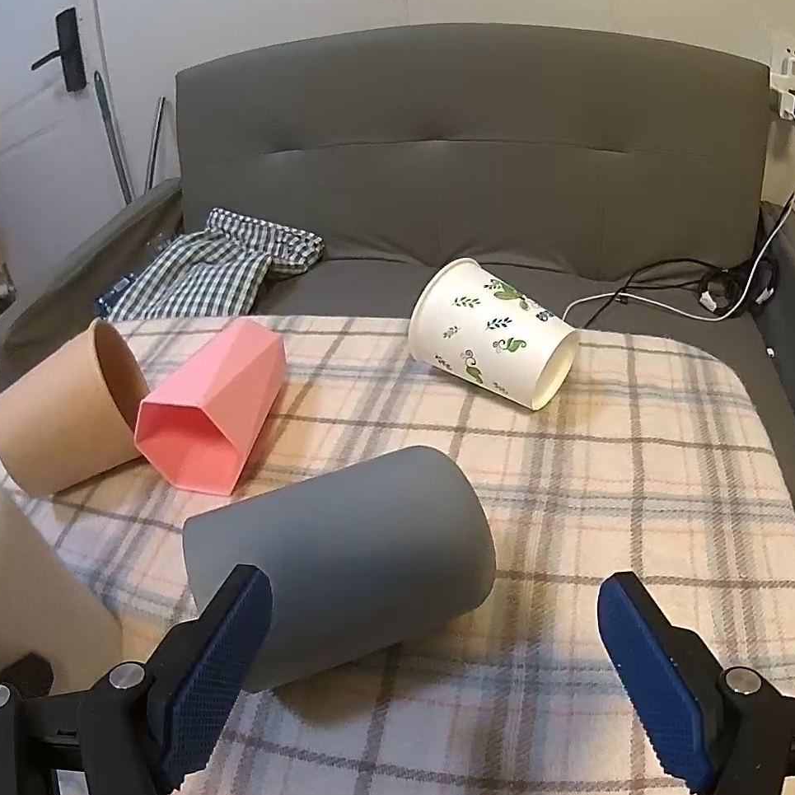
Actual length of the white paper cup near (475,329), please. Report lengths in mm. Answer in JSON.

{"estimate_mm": 96}

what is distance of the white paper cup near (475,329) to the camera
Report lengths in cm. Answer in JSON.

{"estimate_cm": 26.9}

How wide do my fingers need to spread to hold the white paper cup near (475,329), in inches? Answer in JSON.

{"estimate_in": 2.3}

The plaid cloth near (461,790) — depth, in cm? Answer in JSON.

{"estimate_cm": 15.0}

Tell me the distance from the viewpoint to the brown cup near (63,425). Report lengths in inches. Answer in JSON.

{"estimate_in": 8.6}

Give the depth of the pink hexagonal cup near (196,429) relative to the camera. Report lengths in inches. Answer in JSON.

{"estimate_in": 10.7}

